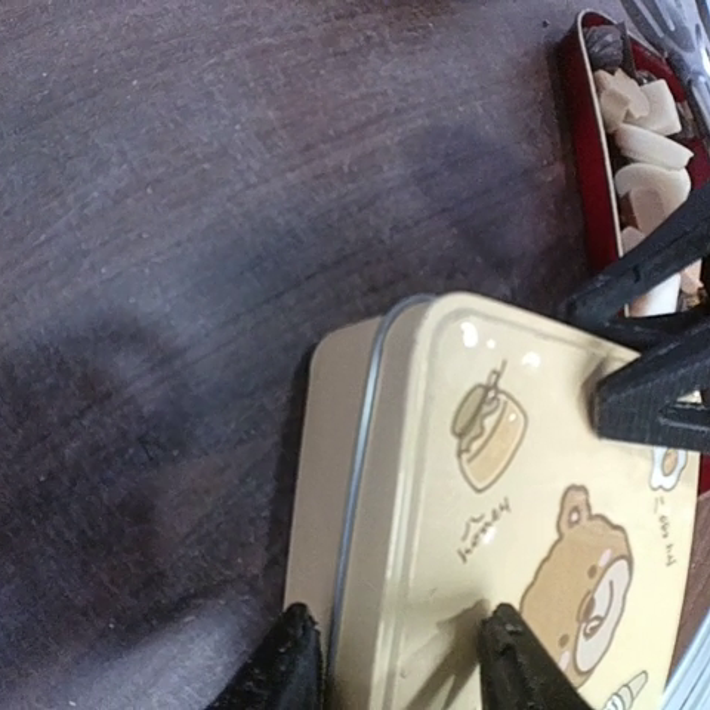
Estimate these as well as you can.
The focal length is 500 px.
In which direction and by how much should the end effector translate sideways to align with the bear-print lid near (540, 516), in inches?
Right 1.2 in.
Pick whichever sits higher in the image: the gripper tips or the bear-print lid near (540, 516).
The bear-print lid near (540, 516).
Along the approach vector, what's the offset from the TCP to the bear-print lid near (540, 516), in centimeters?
1.7 cm.
